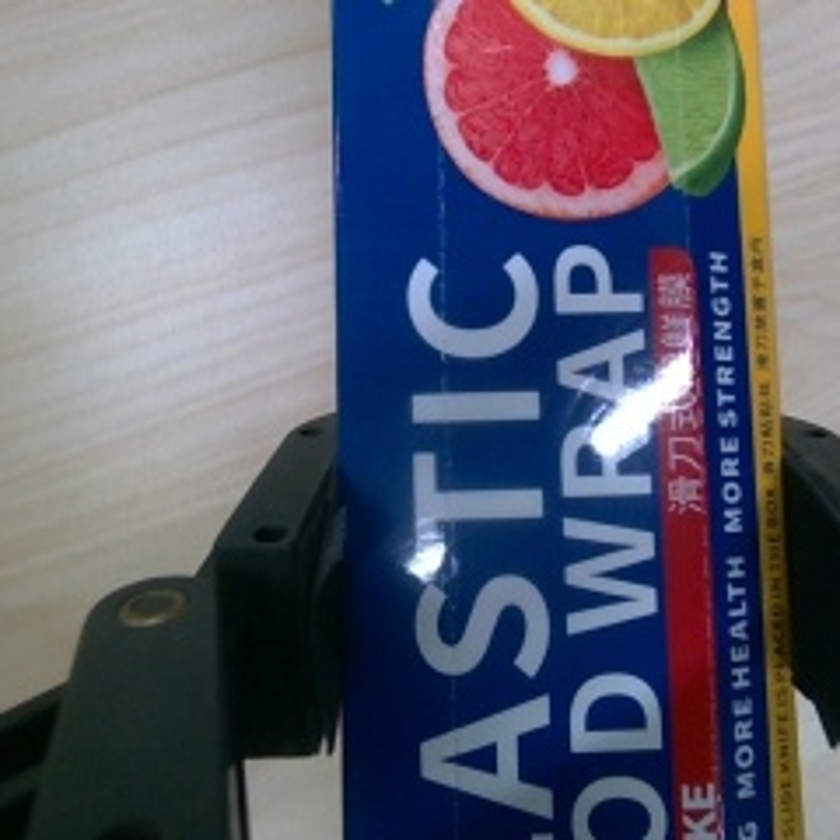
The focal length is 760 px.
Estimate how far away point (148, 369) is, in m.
0.200
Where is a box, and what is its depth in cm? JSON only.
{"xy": [568, 691], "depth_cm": 8.3}
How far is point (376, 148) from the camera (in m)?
0.088
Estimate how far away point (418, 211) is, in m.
0.087
